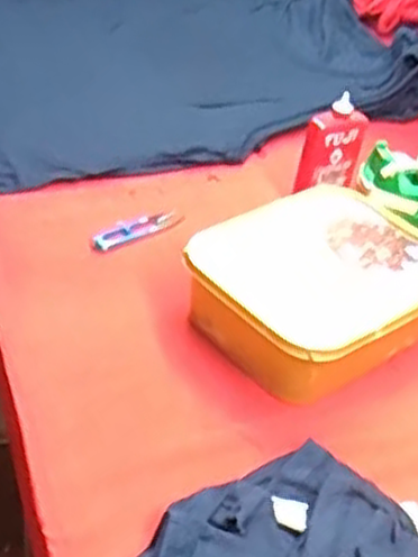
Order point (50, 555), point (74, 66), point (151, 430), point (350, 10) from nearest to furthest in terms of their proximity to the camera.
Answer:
point (50, 555)
point (151, 430)
point (74, 66)
point (350, 10)

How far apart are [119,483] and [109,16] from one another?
803mm

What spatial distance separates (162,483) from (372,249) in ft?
0.901

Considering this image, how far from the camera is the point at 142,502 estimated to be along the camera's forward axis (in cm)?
56.7

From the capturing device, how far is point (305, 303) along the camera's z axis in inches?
26.70

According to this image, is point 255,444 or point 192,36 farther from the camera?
point 192,36

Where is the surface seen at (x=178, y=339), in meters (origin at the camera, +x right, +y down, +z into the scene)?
(-0.026, 0.051, 0.702)

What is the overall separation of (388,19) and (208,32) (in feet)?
0.852

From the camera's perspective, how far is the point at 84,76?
1071 mm

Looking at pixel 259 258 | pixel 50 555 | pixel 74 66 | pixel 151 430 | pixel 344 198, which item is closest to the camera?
pixel 50 555

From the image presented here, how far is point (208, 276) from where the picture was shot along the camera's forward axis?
68.2 centimetres

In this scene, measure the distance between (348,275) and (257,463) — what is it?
0.183 meters

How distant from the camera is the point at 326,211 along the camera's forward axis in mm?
757

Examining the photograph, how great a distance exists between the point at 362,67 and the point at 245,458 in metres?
0.673

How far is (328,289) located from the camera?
0.691m

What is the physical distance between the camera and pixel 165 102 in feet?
3.485

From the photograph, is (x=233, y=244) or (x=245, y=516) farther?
(x=233, y=244)

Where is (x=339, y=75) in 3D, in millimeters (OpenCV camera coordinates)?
(158, -246, 1102)

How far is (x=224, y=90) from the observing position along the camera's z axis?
108.6cm

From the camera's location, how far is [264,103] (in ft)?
3.465

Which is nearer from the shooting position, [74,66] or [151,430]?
[151,430]

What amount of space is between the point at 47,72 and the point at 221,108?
21.9cm

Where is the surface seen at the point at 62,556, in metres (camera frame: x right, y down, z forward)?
(-0.094, 0.179, 0.525)
